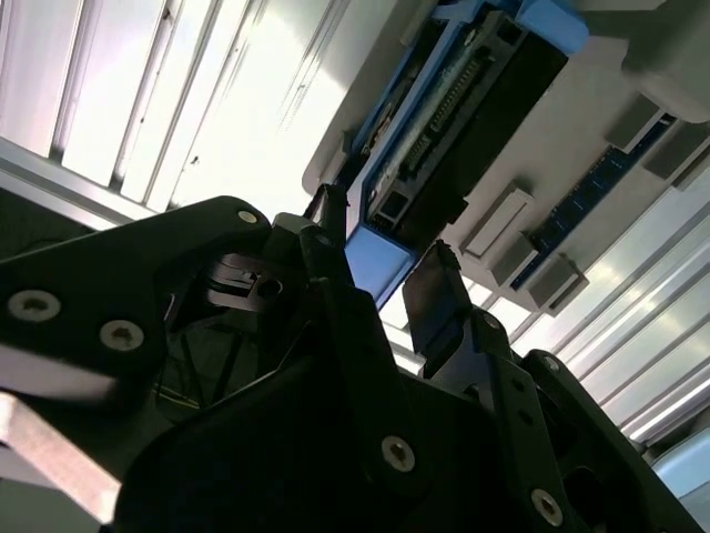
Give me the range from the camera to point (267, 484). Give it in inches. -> 2.4 inches
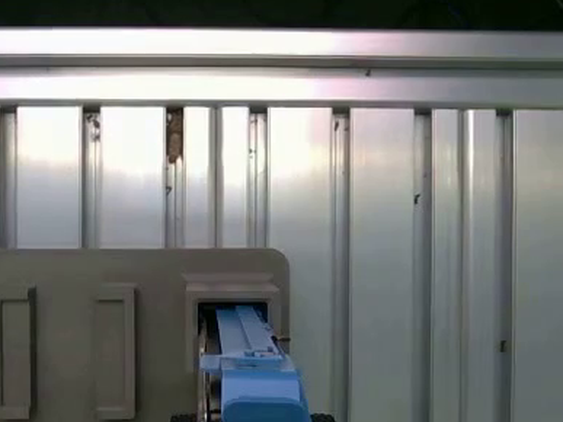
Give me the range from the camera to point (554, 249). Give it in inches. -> 11.7 inches
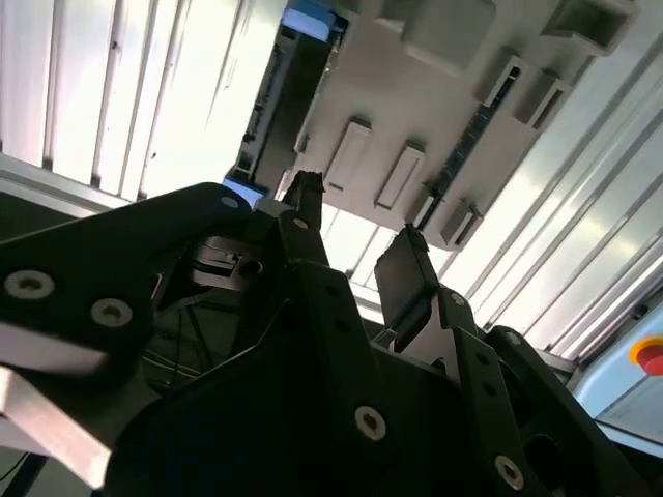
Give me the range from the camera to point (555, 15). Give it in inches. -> 10.7 inches
